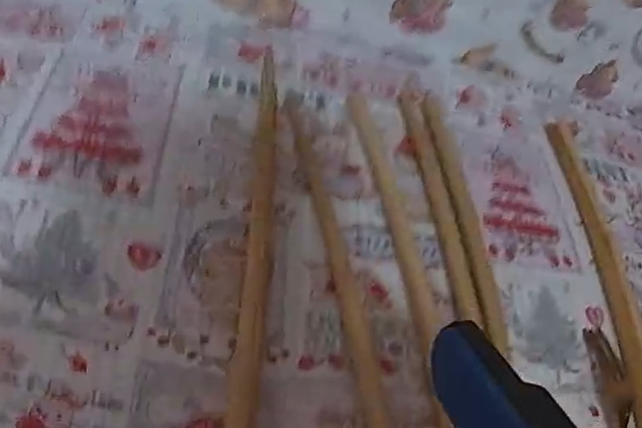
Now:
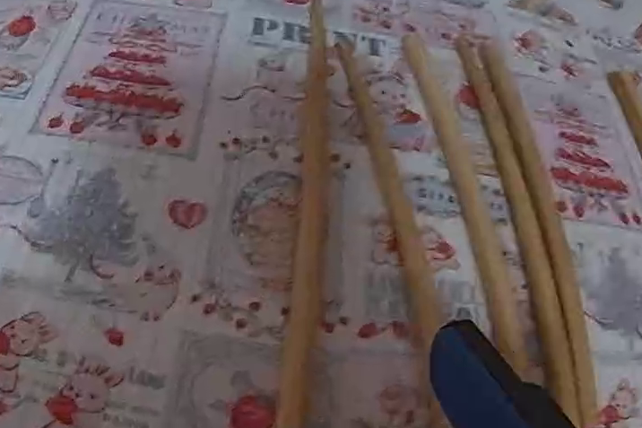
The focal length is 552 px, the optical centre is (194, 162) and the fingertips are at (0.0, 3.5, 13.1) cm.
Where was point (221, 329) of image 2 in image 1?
[174, 359]
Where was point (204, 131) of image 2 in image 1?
[161, 179]
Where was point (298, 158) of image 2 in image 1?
[246, 206]
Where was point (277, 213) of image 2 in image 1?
[225, 256]
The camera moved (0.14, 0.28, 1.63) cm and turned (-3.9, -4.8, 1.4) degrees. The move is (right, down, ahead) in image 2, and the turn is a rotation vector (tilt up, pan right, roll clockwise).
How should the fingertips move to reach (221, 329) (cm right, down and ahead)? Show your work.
Same point in image 1: (174, 359)
Lens distortion: too large to triangulate
Depth ≈ 13.4 cm
Right of the camera ≈ 0.7 cm
Down from the camera ≈ 4.2 cm
Offset = (right, down, depth) − fingertips = (0.7, 4.2, 13.4) − (0.0, 3.5, 13.1) = (0.7, 0.7, 0.3) cm
Between the fingers? yes
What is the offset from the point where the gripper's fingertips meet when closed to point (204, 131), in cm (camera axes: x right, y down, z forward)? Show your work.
Same point in image 1: (161, 179)
Lens distortion: small
Corrected for the turn = (161, 179) rotated by (3.9, 4.8, -1.4) degrees = (207, 142)
Shift in y = 142 − 131 = 11 px
Pixels from centre = 142 − 162 = -20 px
Depth = (focal length × move down − pixels from centre × move ahead) / shift = (552 × 0.28 − (-20) × 1.63) / 11 = (154.56 − (-32.6)) / 11 = 187.16 / 11 = 17.0 cm
Right of the camera = (x − centre x) × depth / focal length = (204 − 194) × 17.0 / 552 = 0.3 cm
Down from the camera = (y − centre y) × depth / focal length = (131 − 162) × 17.0 / 552 = -1.0 cm
Offset = (right, down, depth) − fingertips = (0.3, -1.0, 17.0) − (0.0, 3.5, 13.1) = (0.3, -4.5, 3.9) cm
Between the fingers? no
